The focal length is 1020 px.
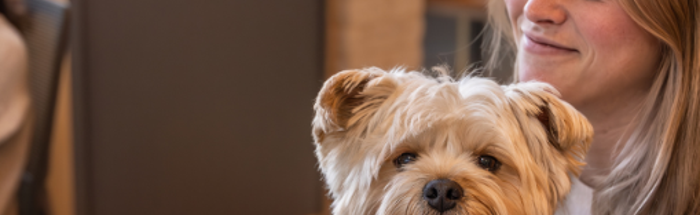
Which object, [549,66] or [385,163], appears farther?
[549,66]

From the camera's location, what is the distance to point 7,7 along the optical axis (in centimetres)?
221

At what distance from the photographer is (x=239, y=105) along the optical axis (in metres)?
3.20

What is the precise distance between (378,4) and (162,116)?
2.65 ft

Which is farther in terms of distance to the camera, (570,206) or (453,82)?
(570,206)

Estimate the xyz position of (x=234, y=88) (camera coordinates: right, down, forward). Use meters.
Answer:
(-0.36, -0.06, 3.17)

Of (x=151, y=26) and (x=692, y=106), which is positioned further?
(x=151, y=26)

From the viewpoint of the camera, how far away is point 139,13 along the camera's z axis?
291cm

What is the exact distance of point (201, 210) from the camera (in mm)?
3245

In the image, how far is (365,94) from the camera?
0.96m

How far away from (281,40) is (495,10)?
186 cm

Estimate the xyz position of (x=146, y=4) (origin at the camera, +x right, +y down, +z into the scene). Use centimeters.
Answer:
(-58, -29, 292)

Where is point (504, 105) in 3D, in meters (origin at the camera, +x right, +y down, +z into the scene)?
(0.14, 0.00, 0.93)

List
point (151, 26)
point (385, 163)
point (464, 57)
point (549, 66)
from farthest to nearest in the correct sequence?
point (464, 57), point (151, 26), point (549, 66), point (385, 163)

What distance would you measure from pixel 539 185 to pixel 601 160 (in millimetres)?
296

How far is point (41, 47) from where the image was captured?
215 cm

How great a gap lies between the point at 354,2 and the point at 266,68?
354mm

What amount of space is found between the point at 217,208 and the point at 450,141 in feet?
7.97

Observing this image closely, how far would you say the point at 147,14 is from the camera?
2931 mm

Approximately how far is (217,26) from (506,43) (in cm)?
176

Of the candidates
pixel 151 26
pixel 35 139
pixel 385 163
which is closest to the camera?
pixel 385 163

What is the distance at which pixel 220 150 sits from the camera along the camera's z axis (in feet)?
10.5

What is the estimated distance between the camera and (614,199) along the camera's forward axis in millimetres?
1155
